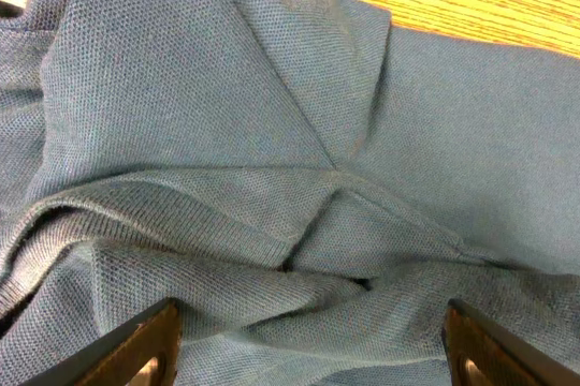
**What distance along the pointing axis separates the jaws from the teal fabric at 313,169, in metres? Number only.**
0.049

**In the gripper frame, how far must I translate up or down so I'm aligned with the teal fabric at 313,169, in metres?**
up by 0.023

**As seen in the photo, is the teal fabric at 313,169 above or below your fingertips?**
Above.

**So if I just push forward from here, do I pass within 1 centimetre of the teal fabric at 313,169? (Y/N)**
N.

